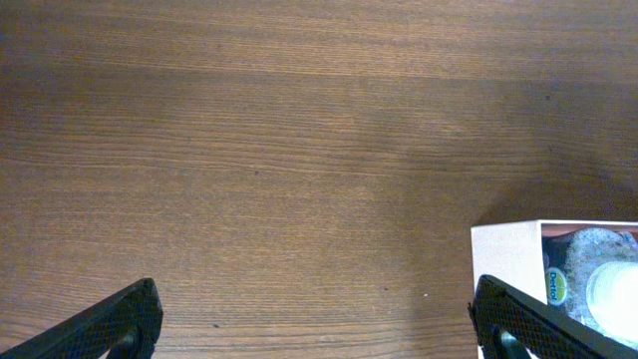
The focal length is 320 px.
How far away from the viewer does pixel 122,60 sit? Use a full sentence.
The depth of pixel 122,60 is 0.336 metres.
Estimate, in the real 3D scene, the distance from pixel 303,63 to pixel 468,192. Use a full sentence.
The 3D distance between pixel 303,63 and pixel 468,192 comes to 0.211 metres.
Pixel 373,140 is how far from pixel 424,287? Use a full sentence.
The real-world distance between pixel 424,287 and pixel 373,140 is approximately 0.147 metres.
